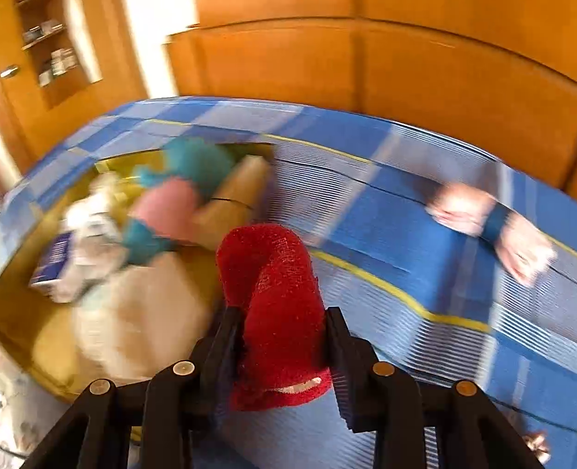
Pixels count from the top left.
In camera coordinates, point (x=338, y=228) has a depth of 25.0 cm.
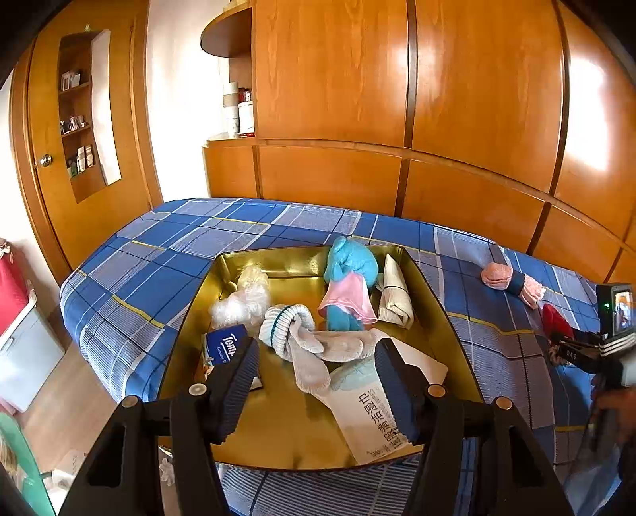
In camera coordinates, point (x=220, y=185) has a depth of 72.5 cm.
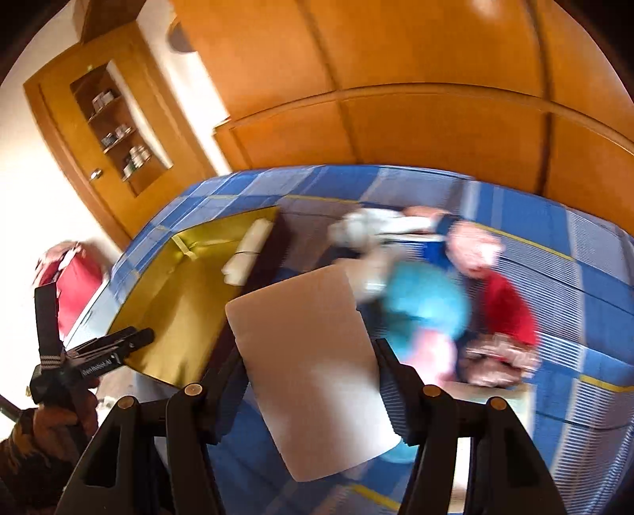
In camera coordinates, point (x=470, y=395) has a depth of 13.2 cm.
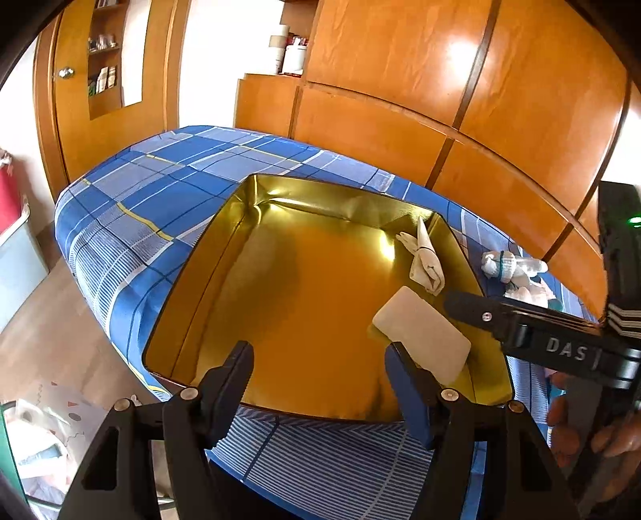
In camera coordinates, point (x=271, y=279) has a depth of 24.3 cm.
